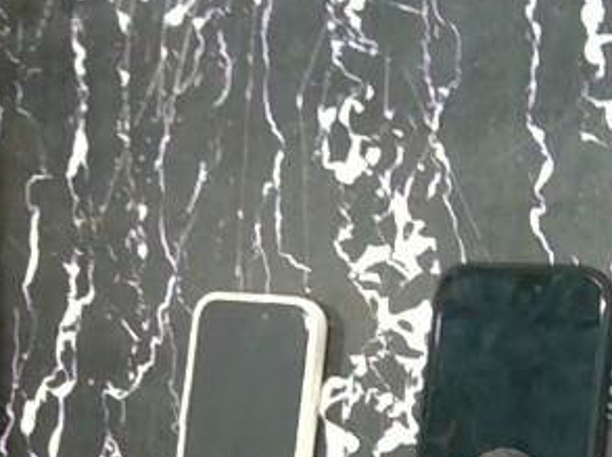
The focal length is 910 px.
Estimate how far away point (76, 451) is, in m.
0.526
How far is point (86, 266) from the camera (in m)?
0.530
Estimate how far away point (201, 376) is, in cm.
46.1
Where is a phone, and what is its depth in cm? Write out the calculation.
Position in the image: (523, 343)
Edge pixels: (418, 438), (603, 456)
Span in pixels = sqrt((603 - 418)^2 + (456 - 438)^2) = 186 px
True span: about 7.7 cm
Depth = focal length * true span / span in pixels = 910 * 7.7 / 186 = 37.7 cm
